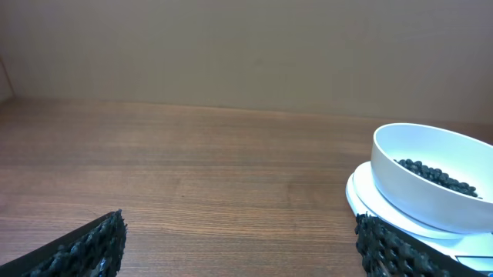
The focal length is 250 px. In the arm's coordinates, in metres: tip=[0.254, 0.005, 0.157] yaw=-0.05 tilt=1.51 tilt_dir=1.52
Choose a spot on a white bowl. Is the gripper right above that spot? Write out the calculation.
White bowl: at (457, 212)
Going straight down, the gripper lands: below the picture
Gap right in the picture ~ 0.212 m
Gap up in the picture ~ 0.109 m
Picture right, in the arm's axes = (cos(yaw), sin(yaw)) = (cos(-0.05), sin(-0.05)) = (0.999, -0.050)
Picture up, in the arm's axes = (-sin(yaw), cos(yaw)) = (0.050, 0.999)
Move = gap right * picture right + gap up * picture up = 0.212 * (0.999, -0.050) + 0.109 * (0.050, 0.999) = (0.217, 0.098) m
New position = tip + move = (0.254, 0.005) + (0.217, 0.098) = (0.471, 0.103) m
Length of the move = sqrt(0.217**2 + 0.098**2) = 0.238 m
Lined up (within 0.02 m)? 0.238 >= 0.02, so no
